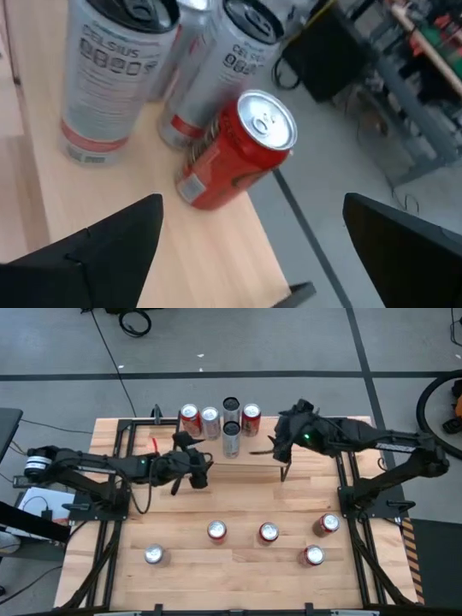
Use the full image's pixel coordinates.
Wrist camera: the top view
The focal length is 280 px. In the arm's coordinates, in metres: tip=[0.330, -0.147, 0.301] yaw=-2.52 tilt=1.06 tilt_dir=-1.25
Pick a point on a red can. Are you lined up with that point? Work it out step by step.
Red can: at (237, 150)
Spot straight below the gripper: (149, 281)
Gap right in the image ≈ 0.023 m
Gap up in the image ≈ 0.071 m
Image right, in the arm's axes = (cos(yaw), sin(yaw)) = (cos(-2.52), sin(-2.52)) = (-0.813, -0.582)
Image up, in the arm's axes = (-sin(yaw), cos(yaw)) = (0.582, -0.813)
Move = gap right × image right + gap up × image up = 0.023 × (-0.813, -0.582) + 0.071 × (0.582, -0.813) = (0.023, -0.071) m
Target = tip + move = (0.330, -0.147) + (0.023, -0.071) = (0.353, -0.218) m
Distance to move = √(0.023² + (-0.071)²) = 0.075 m
Lined up (within 0.02 m)? 0.075 ≥ 0.02, so no
